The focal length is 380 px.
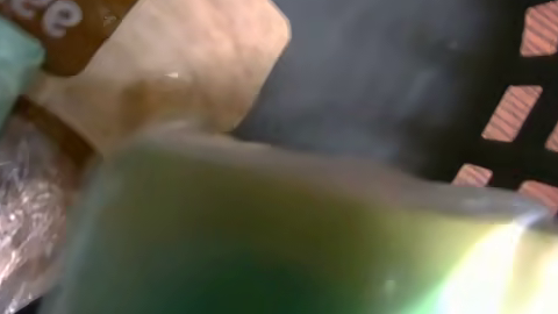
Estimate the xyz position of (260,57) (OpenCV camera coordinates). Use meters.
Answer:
(-0.006, -0.032, 0.120)

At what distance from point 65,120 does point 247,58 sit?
0.06 meters

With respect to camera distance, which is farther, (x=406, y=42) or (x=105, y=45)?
(x=406, y=42)

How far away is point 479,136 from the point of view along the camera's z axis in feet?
0.45

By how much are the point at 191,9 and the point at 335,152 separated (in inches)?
2.82

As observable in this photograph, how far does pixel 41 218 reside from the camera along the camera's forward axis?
0.09 meters

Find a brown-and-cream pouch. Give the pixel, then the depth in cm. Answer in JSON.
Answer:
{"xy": [137, 38], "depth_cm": 9.7}

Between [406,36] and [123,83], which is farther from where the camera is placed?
[406,36]

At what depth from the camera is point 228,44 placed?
0.369ft

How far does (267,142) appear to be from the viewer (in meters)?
0.13

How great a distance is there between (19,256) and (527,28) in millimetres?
170

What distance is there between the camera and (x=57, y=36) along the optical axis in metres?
0.09

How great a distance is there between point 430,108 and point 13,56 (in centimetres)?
13.6

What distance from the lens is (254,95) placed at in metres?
0.12

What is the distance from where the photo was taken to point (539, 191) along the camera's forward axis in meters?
0.11

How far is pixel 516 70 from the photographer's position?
0.435 feet

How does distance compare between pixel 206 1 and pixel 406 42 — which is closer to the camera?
pixel 206 1

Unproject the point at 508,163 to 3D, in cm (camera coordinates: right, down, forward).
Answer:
(7.2, 0.2, 12.3)
